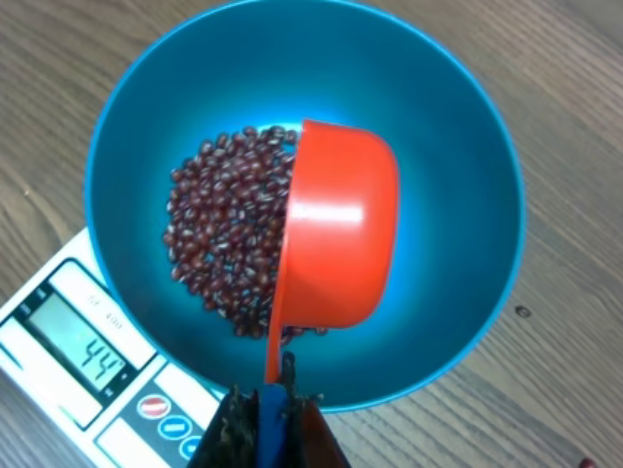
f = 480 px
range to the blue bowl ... 226 mm
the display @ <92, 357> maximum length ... 52 mm
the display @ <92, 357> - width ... 18 mm
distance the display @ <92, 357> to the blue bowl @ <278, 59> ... 171 mm
